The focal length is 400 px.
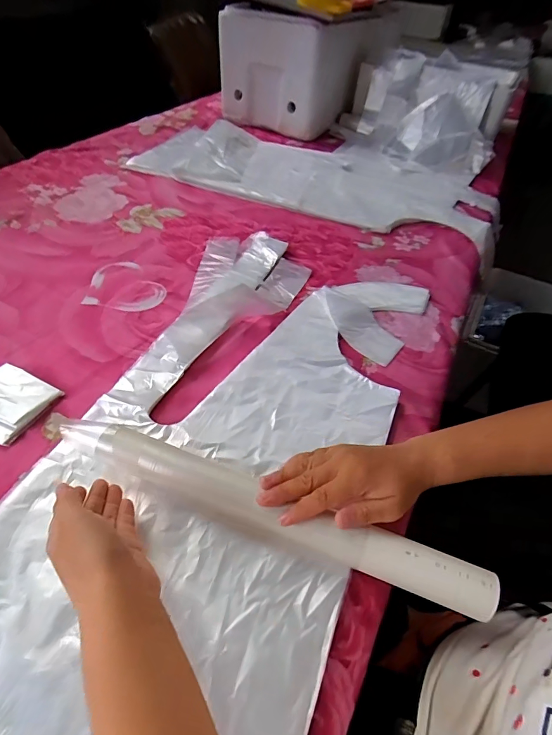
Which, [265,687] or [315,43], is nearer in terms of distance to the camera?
[265,687]

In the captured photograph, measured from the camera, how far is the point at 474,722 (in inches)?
10.40

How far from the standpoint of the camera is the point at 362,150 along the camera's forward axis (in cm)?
103.1

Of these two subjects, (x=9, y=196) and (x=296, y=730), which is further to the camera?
(x=9, y=196)

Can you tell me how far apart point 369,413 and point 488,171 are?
0.90m

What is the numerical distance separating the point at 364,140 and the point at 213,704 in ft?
4.01

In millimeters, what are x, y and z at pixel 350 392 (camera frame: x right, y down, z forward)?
(89, 32, 478)

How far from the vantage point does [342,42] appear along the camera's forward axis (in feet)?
3.24

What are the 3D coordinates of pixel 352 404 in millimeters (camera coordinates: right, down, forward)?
(89, 46, 461)

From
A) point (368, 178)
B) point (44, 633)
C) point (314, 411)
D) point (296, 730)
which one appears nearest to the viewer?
point (296, 730)

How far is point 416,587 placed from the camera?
0.31 metres

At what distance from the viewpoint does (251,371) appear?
1.581 ft

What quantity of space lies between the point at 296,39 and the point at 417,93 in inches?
13.21

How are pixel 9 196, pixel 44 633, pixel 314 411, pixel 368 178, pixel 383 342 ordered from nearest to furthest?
pixel 44 633
pixel 314 411
pixel 383 342
pixel 9 196
pixel 368 178

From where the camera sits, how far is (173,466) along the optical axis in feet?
1.17

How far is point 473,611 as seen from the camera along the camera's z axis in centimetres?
29.9

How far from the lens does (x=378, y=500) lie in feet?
1.05

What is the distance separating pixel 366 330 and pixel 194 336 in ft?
0.78

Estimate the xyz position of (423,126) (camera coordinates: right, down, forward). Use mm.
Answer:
(348, -565, 997)

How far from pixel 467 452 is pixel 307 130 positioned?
103.3 cm

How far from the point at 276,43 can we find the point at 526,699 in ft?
3.80

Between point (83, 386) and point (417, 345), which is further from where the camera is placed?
point (417, 345)

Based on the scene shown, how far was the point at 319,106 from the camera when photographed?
1065mm
